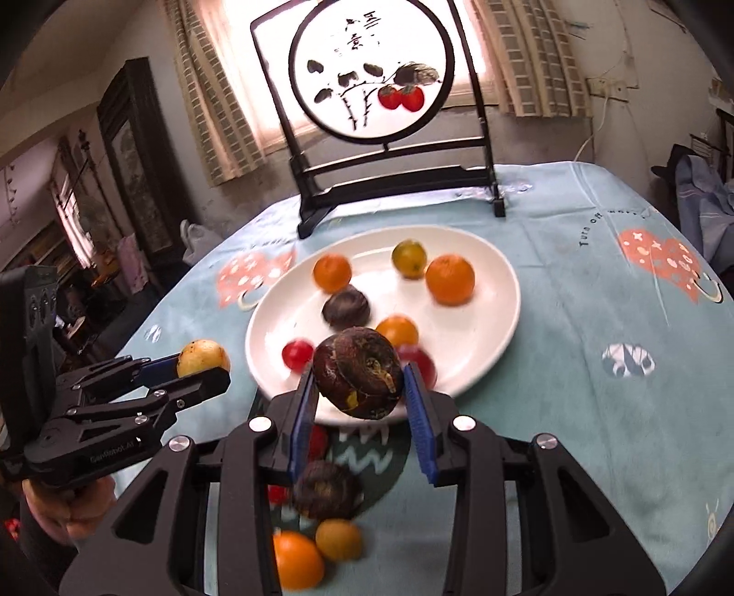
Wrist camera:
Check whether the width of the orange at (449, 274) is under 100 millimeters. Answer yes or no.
yes
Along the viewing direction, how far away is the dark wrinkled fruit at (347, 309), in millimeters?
253
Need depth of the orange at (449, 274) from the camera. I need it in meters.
0.236
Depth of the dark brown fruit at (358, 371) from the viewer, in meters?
0.108
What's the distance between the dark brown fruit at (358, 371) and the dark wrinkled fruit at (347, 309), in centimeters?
14.7
